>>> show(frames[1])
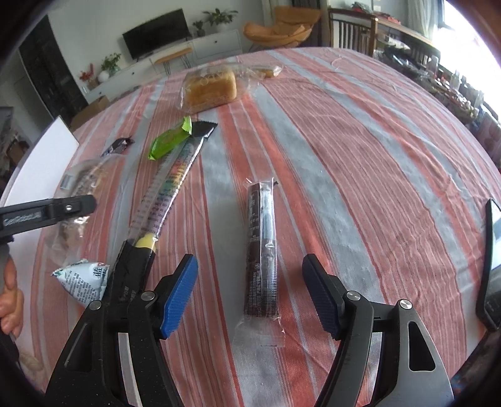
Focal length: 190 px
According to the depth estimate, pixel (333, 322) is 6.3 cm from the camera.
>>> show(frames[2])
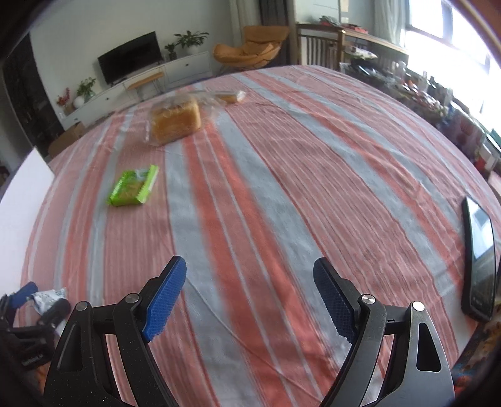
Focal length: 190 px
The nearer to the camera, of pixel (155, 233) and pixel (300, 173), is pixel (155, 233).
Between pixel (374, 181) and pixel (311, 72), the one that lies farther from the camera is pixel (311, 72).
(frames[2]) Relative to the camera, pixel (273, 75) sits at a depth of 42.5 cm.
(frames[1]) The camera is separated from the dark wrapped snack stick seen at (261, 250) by 11.7 cm.
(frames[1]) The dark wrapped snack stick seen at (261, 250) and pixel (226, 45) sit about 277.7 cm from each other.
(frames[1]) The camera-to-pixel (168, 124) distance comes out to 25.1 cm.
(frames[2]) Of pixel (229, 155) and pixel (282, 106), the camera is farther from pixel (282, 106).
